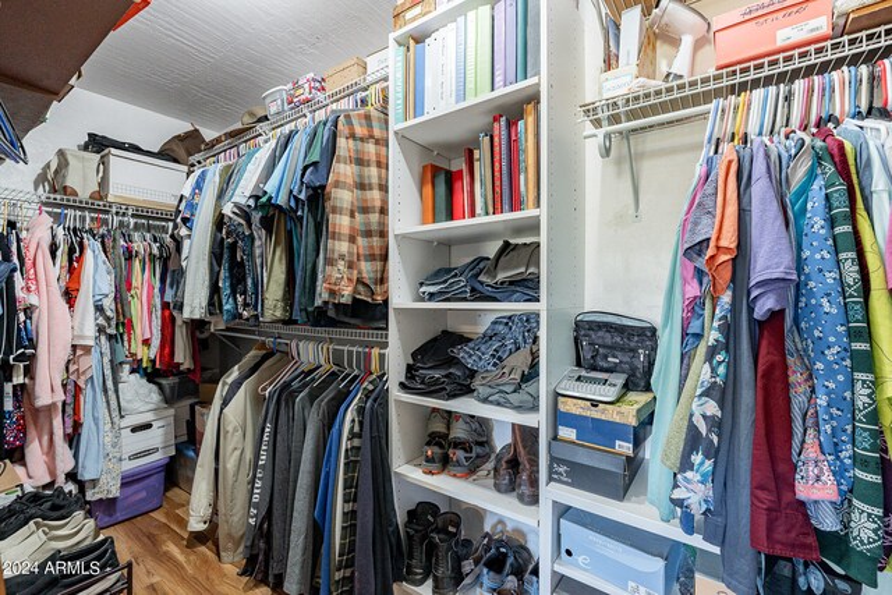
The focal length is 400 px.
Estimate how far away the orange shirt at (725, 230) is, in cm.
81.1
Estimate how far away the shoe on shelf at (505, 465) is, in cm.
132.2
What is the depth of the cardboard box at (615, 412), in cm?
108.5
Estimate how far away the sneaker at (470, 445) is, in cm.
149.6
